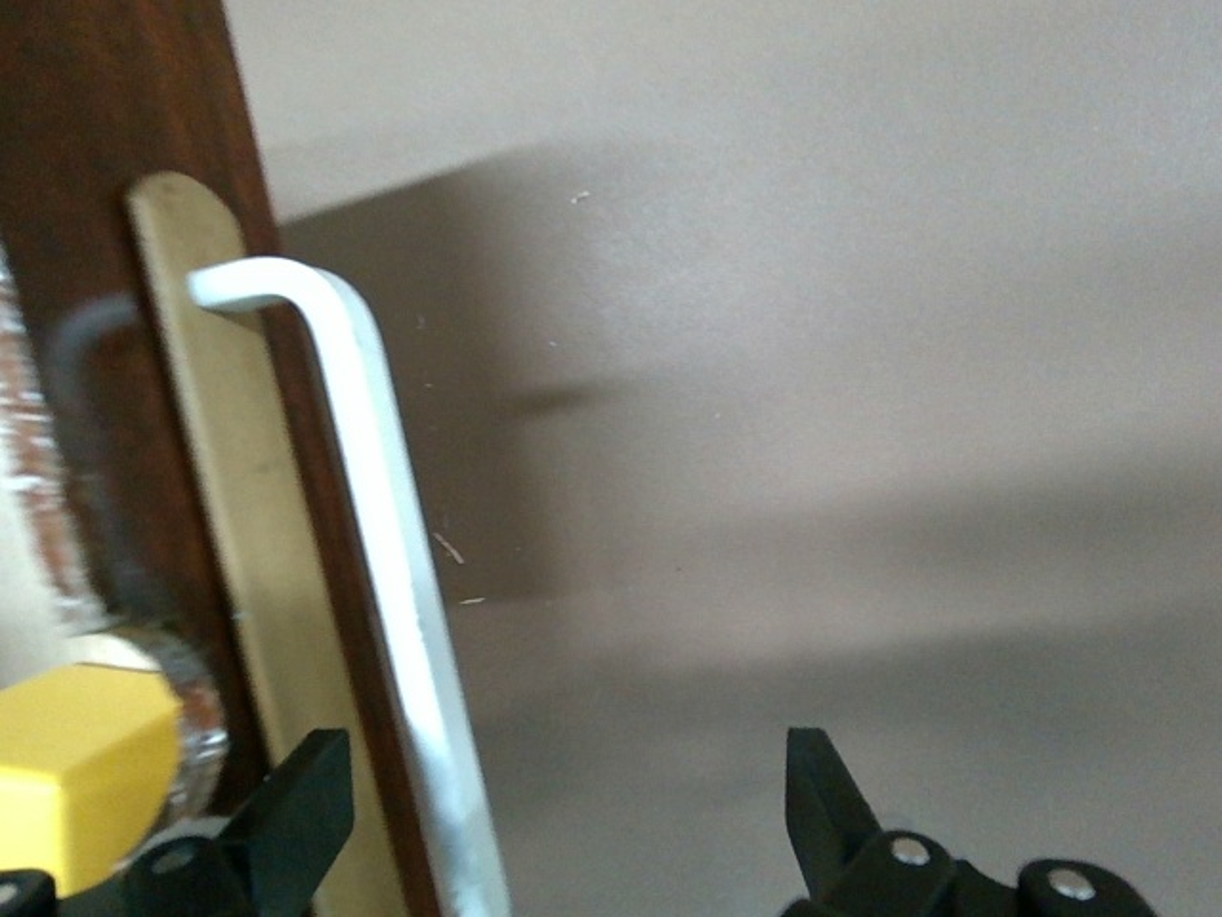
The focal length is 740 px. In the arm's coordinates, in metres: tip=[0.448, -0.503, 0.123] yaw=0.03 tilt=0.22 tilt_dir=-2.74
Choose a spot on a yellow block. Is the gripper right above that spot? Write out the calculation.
Yellow block: pixel (86, 730)
Going straight down, the gripper lands at: (660, 567)
Error right in the picture ≈ -0.071 m
Error up in the picture ≈ 0.025 m, after correcting for the viewing angle (in raw pixels, the point is below the landing spot)
Picture right, in the arm's axes = (cos(yaw), sin(yaw)) = (cos(0.03), sin(0.03)) = (1.000, 0.030)
Picture up, in the arm's axes = (-sin(yaw), cos(yaw)) = (-0.030, 1.000)
Move = error right · picture right + error up · picture up = -0.071 · (1.000, 0.030) + 0.025 · (-0.030, 1.000) = (-0.072, 0.023) m
New position = tip + move = (0.448, -0.503) + (-0.072, 0.023) = (0.376, -0.480) m
Length of the move = √((-0.072)² + 0.023²) = 0.076 m
Lined up (within 0.02 m)? 0.076 ≥ 0.02, so no
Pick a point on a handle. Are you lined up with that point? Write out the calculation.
Handle: pixel (455, 820)
Going straight down, the gripper lands at: (660, 567)
Error right in the picture ≈ -0.020 m
Error up in the picture ≈ -0.008 m
Picture right, in the arm's axes = (cos(yaw), sin(yaw)) = (cos(0.03), sin(0.03)) = (1.000, 0.030)
Picture up, in the arm's axes = (-sin(yaw), cos(yaw)) = (-0.030, 1.000)
Move = error right · picture right + error up · picture up = -0.020 · (1.000, 0.030) + (-0.008) · (-0.030, 1.000) = (-0.020, -0.009) m
New position = tip + move = (0.448, -0.503) + (-0.020, -0.009) = (0.428, -0.512) m
Length of the move = √((-0.020)² + (-0.009)²) = 0.022 m
Lined up (within 0.02 m)? 0.022 ≥ 0.02, so no
